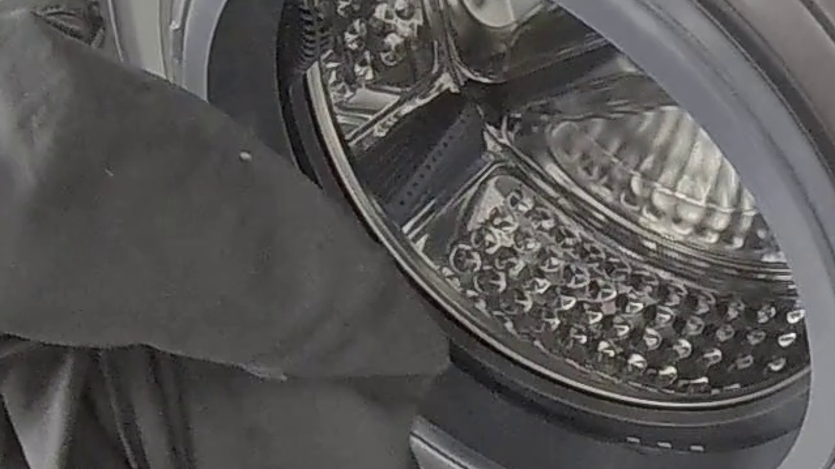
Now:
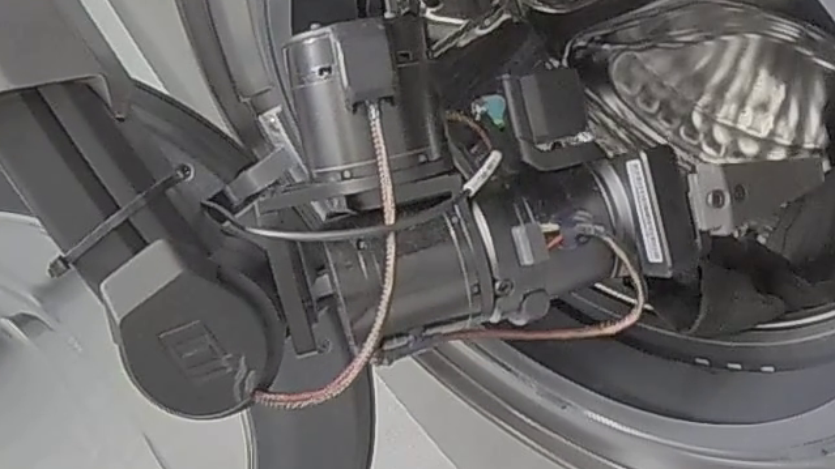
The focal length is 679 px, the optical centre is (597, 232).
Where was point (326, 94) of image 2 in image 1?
moved
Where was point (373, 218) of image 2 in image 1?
moved
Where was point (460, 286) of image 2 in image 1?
moved
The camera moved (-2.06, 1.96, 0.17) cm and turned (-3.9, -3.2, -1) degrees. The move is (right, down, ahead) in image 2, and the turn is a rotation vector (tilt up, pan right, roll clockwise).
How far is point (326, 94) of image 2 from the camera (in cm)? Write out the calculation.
In image 1: it moved, so can't triangulate
Depth by eye ~ 22.2 cm
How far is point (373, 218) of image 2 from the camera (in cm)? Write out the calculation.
In image 1: it moved, so can't triangulate
Depth by eye ~ 23.6 cm
